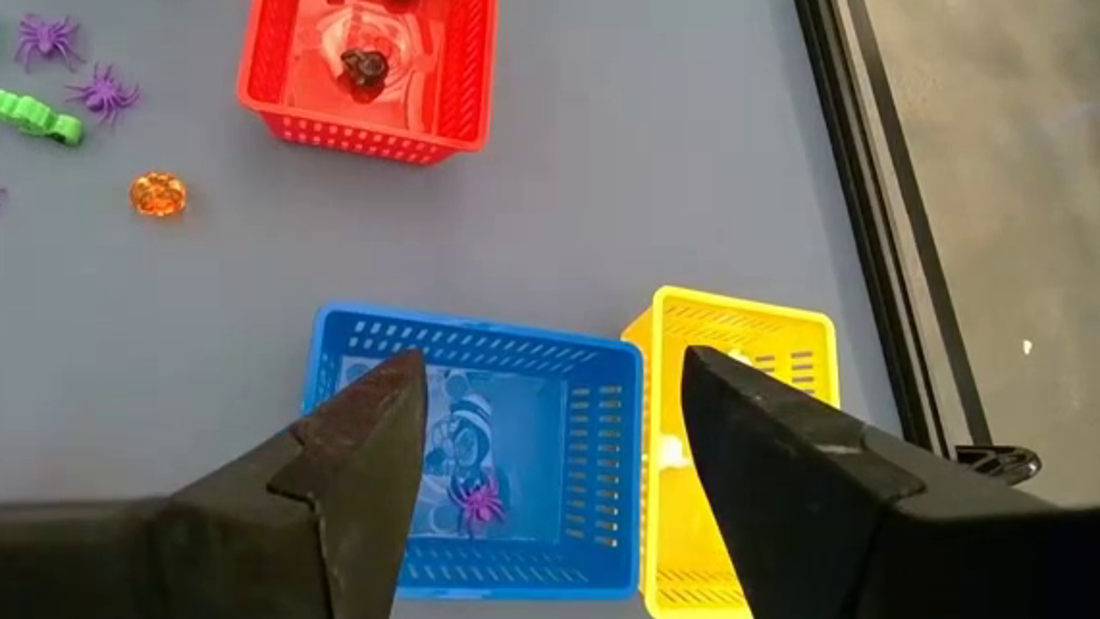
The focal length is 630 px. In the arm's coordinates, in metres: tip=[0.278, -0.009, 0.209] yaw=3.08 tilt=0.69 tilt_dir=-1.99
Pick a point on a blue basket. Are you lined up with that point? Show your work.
Blue basket: pixel (467, 456)
Going straight down, the gripper lands at: (392, 436)
Error right in the picture ≈ 0.039 m
Error up in the picture ≈ -0.010 m
Picture right, in the arm's axes = (cos(yaw), sin(yaw)) = (cos(3.08), sin(3.08)) = (-0.998, 0.062)
Picture up, in the arm's axes = (-sin(yaw), cos(yaw)) = (-0.062, -0.998)
Move = error right * picture right + error up * picture up = 0.039 * (-0.998, 0.062) + (-0.010) * (-0.062, -0.998) = (-0.038, 0.012) m
Goal = tip + move = (0.278, -0.009) + (-0.038, 0.012) = (0.240, 0.003) m
Length of the move = sqrt((-0.038)^2 + 0.012^2) = 0.040 m
Lined up (within 0.02 m)? 0.040 >= 0.02, so no
